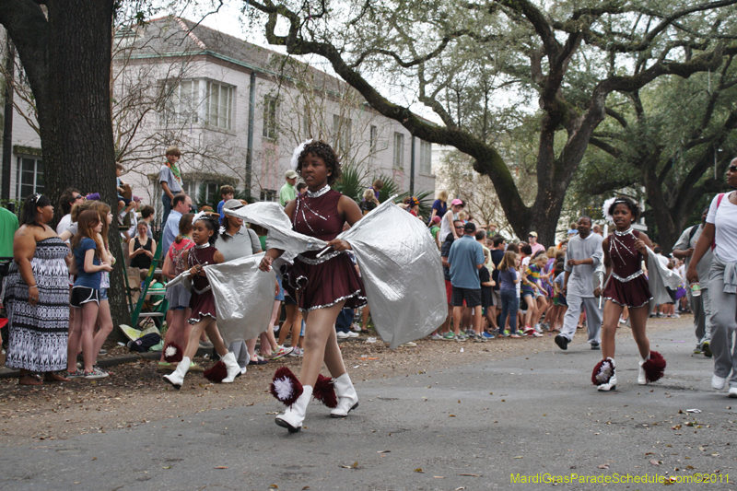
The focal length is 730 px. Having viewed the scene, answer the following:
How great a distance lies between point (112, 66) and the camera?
21125 millimetres

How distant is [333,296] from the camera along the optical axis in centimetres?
522

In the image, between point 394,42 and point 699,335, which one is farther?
point 394,42

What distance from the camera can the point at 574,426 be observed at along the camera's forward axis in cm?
507

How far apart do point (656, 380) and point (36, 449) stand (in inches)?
223

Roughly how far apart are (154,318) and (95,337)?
2932 mm

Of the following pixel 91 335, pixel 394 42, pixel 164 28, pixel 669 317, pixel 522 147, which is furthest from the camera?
pixel 522 147

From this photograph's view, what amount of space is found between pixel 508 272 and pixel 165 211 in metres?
6.42

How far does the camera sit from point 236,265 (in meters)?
7.04

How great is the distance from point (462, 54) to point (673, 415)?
1544cm

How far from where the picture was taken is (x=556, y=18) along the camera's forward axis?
19.9 m

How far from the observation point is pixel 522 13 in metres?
19.8

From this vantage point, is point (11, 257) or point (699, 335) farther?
point (699, 335)

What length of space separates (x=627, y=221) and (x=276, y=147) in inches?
917

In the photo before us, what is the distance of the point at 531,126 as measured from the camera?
82.6 feet

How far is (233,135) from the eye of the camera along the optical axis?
92.9ft

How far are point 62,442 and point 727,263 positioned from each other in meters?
5.54

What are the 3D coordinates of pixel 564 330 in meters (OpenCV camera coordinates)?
(2.99, 1.29, 11.06)

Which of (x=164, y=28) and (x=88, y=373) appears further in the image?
(x=164, y=28)

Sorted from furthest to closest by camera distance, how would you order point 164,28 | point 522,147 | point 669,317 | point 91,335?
point 522,147 > point 669,317 > point 164,28 > point 91,335

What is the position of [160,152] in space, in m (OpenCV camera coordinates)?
(-6.78, -3.04, 23.69)

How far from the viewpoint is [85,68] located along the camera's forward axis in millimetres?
9125

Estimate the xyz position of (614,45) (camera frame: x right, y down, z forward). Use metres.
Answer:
(6.84, -5.55, 20.12)
